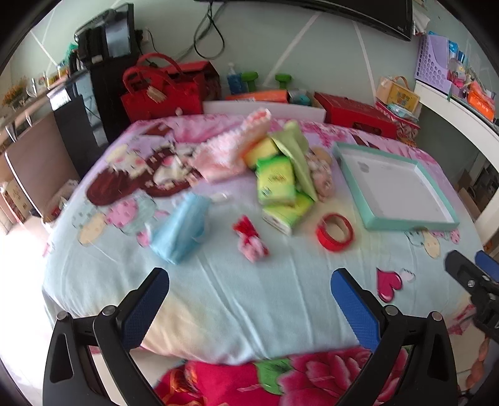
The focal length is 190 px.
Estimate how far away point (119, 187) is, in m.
0.300
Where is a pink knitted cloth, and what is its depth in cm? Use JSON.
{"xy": [232, 145], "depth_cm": 26.5}
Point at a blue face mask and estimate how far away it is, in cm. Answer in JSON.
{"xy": [182, 229], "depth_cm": 21.1}
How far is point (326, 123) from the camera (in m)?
0.616
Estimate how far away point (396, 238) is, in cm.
24.2
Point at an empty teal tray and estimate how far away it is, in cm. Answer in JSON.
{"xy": [405, 223], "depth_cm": 23.4}
